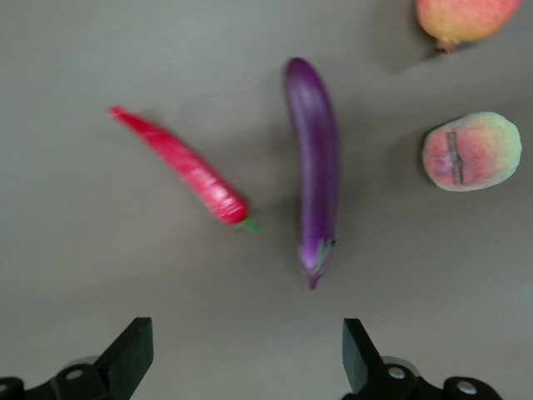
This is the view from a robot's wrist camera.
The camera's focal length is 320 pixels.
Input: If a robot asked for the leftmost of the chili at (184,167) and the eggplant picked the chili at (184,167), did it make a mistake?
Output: No.
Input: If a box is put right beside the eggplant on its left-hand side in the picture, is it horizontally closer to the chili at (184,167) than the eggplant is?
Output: Yes.
